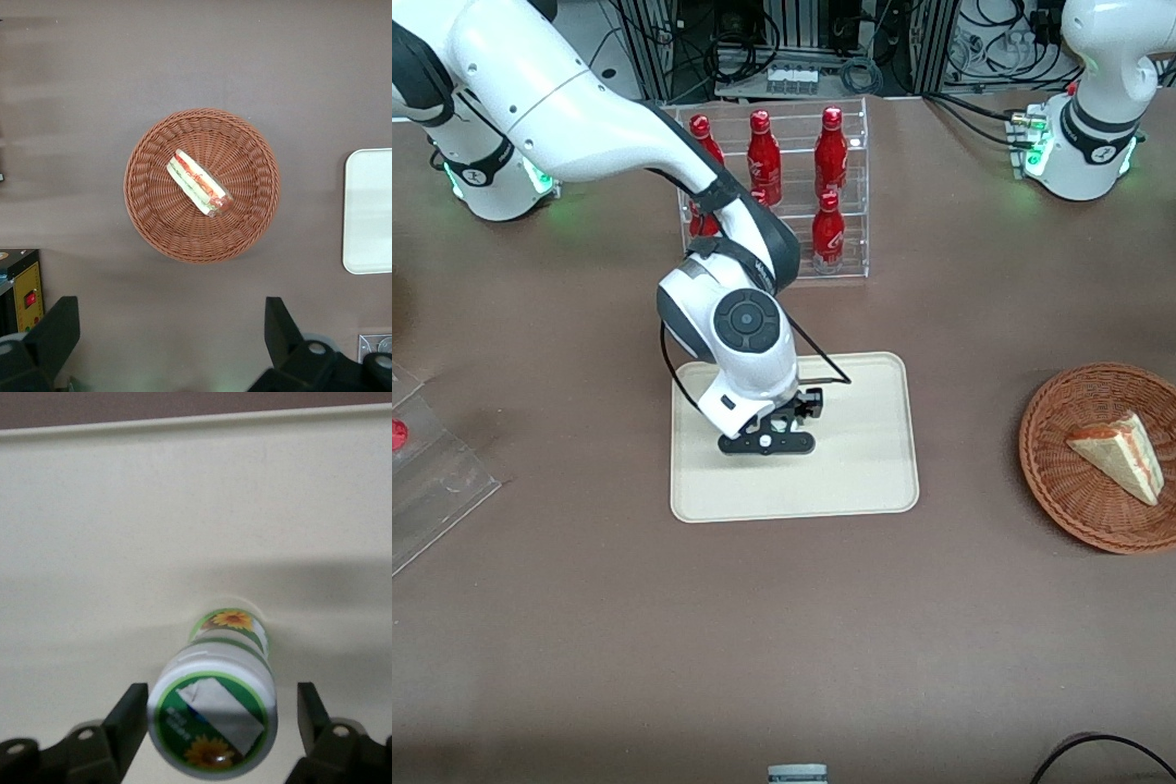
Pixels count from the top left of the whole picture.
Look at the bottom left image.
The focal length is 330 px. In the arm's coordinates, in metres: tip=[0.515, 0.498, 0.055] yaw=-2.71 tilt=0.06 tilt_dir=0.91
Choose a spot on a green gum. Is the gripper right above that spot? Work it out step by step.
Green gum: pixel (215, 711)
Where the gripper would land: (223, 691)
Error right in the picture ≈ 0.001 m
Error up in the picture ≈ 0.009 m, after correcting for the viewing angle (in raw pixels, the point is below the landing spot)
Picture right, in the arm's axes = (cos(yaw), sin(yaw)) = (cos(-2.71), sin(-2.71)) = (-0.908, -0.418)
Picture up, in the arm's axes = (-sin(yaw), cos(yaw)) = (0.418, -0.908)
Move = error right * picture right + error up * picture up = 0.001 * (-0.908, -0.418) + 0.009 * (0.418, -0.908) = (0.003, -0.009) m
New position = tip + move = (0.515, 0.498) + (0.003, -0.009) = (0.518, 0.489) m
Length of the move = sqrt(0.003^2 + (-0.009)^2) = 0.009 m
Lined up (within 0.02 m)? 0.009 < 0.02, so yes
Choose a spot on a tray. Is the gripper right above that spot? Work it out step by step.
Tray: pixel (379, 499)
Where the gripper would land: (223, 691)
Error right in the picture ≈ 0.088 m
Error up in the picture ≈ 0.091 m
Picture right, in the arm's axes = (cos(yaw), sin(yaw)) = (cos(-2.71), sin(-2.71)) = (-0.908, -0.418)
Picture up, in the arm's axes = (-sin(yaw), cos(yaw)) = (0.418, -0.908)
Move = error right * picture right + error up * picture up = 0.088 * (-0.908, -0.418) + 0.091 * (0.418, -0.908) = (-0.042, -0.119) m
New position = tip + move = (0.515, 0.498) + (-0.042, -0.119) = (0.473, 0.379) m
Length of the move = sqrt((-0.042)^2 + (-0.119)^2) = 0.126 m
Lined up (within 0.02 m)? 0.126 >= 0.02, so no
